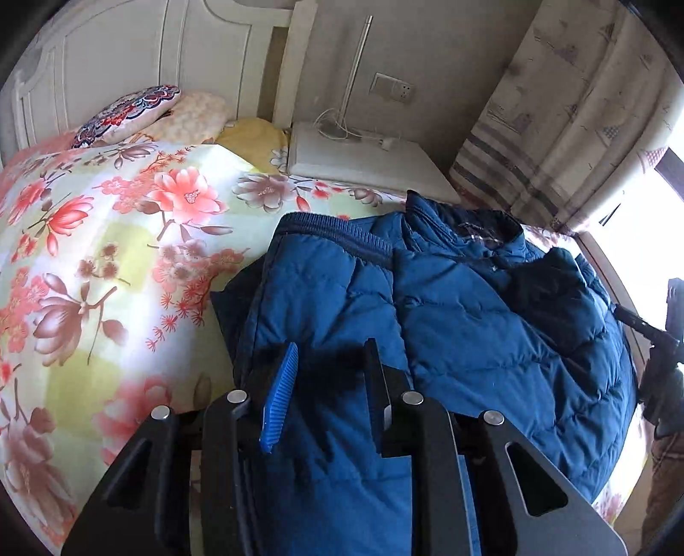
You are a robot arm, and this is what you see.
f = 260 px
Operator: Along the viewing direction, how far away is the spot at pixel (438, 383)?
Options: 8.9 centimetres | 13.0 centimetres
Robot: 13.0 centimetres
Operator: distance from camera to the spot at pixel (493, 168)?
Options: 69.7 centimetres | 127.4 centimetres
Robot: 69.7 centimetres
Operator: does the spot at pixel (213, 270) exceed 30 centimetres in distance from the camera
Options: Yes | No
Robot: No
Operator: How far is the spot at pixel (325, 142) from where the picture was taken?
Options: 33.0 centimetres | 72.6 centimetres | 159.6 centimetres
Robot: 72.6 centimetres
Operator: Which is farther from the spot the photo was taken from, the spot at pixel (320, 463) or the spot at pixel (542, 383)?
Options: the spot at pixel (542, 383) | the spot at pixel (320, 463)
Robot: the spot at pixel (542, 383)
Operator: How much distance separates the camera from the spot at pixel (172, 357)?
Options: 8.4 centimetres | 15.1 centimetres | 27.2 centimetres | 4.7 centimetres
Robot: 15.1 centimetres
